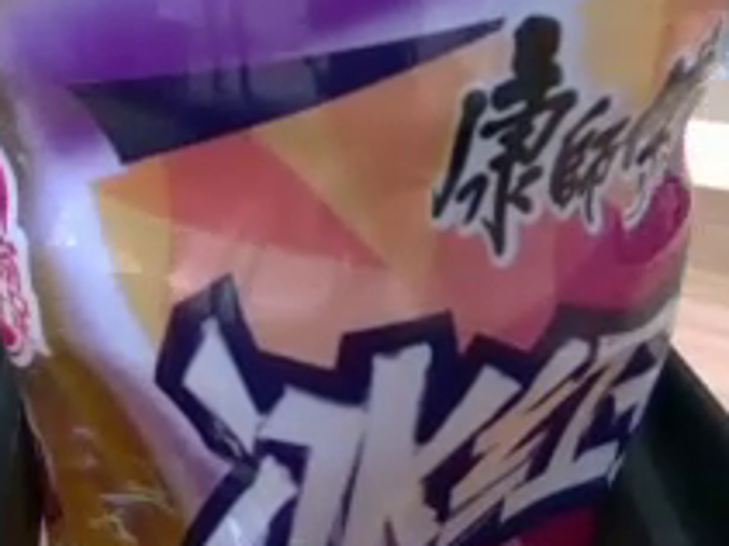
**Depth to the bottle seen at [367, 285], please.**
2.7 in.

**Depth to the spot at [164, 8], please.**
2.4 in.

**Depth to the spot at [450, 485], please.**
3.1 in.

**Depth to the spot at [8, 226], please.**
3.0 in.

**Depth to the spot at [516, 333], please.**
3.0 in.

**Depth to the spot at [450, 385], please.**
3.0 in.

